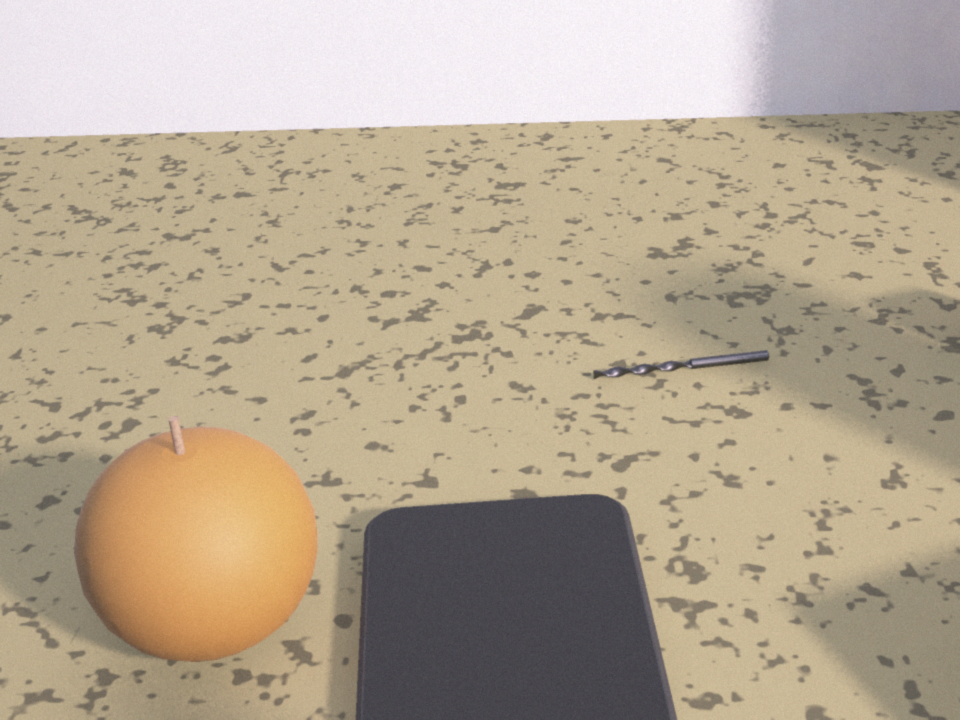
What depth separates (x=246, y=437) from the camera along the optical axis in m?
0.354

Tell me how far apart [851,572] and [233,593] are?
17.0 cm

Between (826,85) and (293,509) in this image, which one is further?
(826,85)

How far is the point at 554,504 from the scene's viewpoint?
0.395 m

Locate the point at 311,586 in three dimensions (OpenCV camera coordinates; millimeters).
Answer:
(-48, 64, 382)

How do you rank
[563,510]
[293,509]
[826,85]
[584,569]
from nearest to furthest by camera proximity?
[293,509] < [584,569] < [563,510] < [826,85]

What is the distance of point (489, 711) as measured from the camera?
1.066 feet

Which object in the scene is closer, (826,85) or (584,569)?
(584,569)

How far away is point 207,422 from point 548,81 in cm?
30.3

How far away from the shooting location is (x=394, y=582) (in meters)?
0.369

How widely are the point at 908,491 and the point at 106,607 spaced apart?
234 mm

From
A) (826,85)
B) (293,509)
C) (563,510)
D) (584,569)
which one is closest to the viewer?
(293,509)

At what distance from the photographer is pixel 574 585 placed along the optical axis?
36.3cm

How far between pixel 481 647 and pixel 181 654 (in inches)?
2.98

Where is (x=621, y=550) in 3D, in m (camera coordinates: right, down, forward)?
(0.039, 0.053, 0.375)

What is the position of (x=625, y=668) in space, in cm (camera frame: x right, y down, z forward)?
(3.6, 7.7, 33.5)

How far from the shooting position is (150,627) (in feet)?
1.083

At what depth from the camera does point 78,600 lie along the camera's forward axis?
15.04 inches

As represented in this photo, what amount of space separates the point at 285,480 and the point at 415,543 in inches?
2.09

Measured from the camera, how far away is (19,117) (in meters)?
0.710

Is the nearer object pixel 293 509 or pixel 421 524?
pixel 293 509

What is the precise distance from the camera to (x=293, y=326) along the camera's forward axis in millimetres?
516

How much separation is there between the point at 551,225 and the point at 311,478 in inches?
7.92
